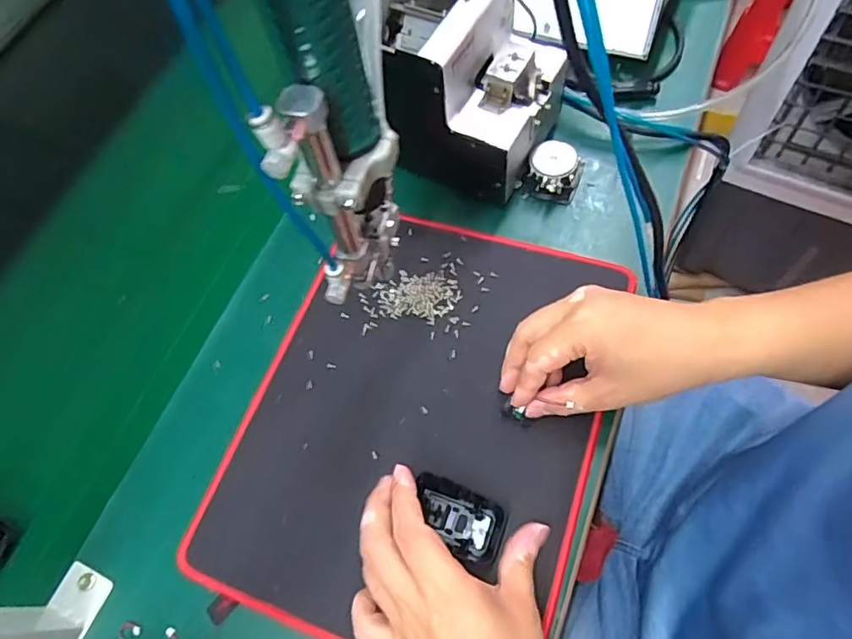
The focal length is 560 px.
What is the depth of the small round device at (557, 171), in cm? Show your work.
Edge pixels: (562, 141), (548, 201)
Physical size ~ 5.8 cm
Size in pixels = sqrt((562 - 548)**2 + (201 - 141)**2) = 62 px
Depth = focal length * physical size / size in pixels = 560 * 5.8 / 62 = 52.4 cm
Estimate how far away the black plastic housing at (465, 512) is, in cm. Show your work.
Edge pixels: (417, 495), (501, 539)
Physical size ~ 6.8 cm
Size in pixels = sqrt((501 - 417)**2 + (539 - 495)**2) = 95 px
Depth = focal length * physical size / size in pixels = 560 * 6.8 / 95 = 40.1 cm
